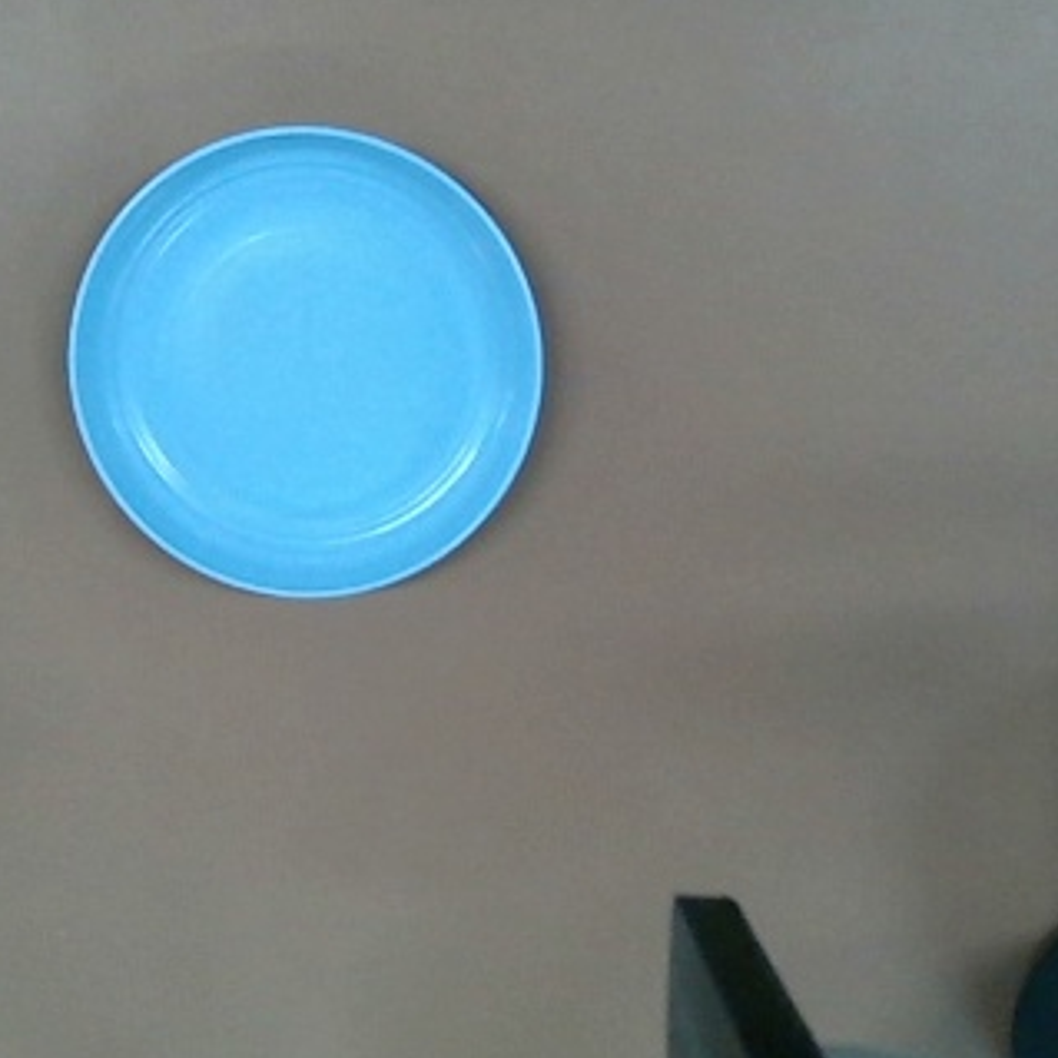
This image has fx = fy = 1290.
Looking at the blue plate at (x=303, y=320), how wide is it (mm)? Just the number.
200
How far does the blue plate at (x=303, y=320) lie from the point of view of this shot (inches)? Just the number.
21.9
